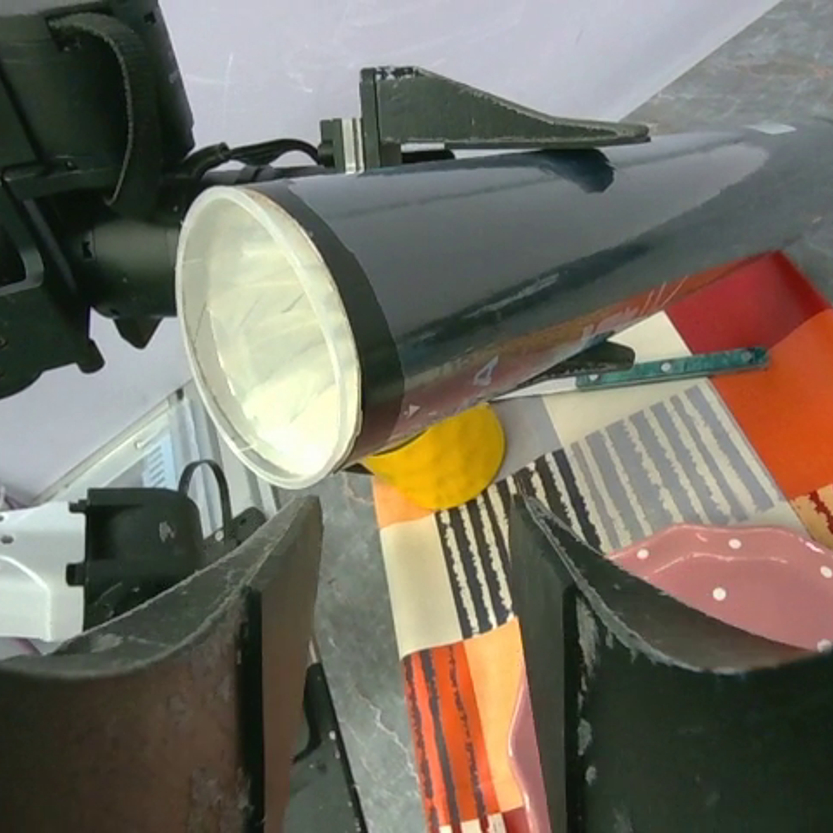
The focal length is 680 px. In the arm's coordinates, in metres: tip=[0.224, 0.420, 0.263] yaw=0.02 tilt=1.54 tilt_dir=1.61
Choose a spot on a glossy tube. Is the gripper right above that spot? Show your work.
Glossy tube: at (481, 269)
Where the gripper would land: (654, 746)
Gap right in the image ≈ 0.027 m (as if seen from straight overhead; perspective puts the point's pixel left of the landing spot)
Gap up in the image ≈ 0.046 m
Image right, in the arm's axes = (cos(yaw), sin(yaw)) = (cos(0.02), sin(0.02)) = (1.000, 0.020)
Image up, in the arm's axes = (-sin(yaw), cos(yaw)) = (-0.020, 1.000)
Move = gap right × image right + gap up × image up = 0.027 × (1.000, 0.020) + 0.046 × (-0.020, 1.000) = (0.026, 0.047) m
Goal = tip + move = (0.224, 0.420) + (0.026, 0.047) = (0.250, 0.467) m
Distance to move = √(0.026² + 0.047²) = 0.054 m
Lined up (within 0.02 m)? 0.054 ≥ 0.02, so no
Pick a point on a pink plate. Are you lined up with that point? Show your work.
Pink plate: at (762, 580)
Where the gripper would land: (654, 746)
Gap right in the image ≈ 0.068 m
Gap up in the image ≈ 0.065 m
Image right, in the arm's axes = (cos(yaw), sin(yaw)) = (cos(0.02), sin(0.02)) = (1.000, 0.020)
Image up, in the arm's axes = (-sin(yaw), cos(yaw)) = (-0.020, 1.000)
Move = gap right × image right + gap up × image up = 0.068 × (1.000, 0.020) + 0.065 × (-0.020, 1.000) = (0.067, 0.066) m
Goal = tip + move = (0.224, 0.420) + (0.067, 0.066) = (0.291, 0.486) m
Distance to move = √(0.067² + 0.066²) = 0.094 m
Lined up (within 0.02 m)? 0.094 ≥ 0.02, so no
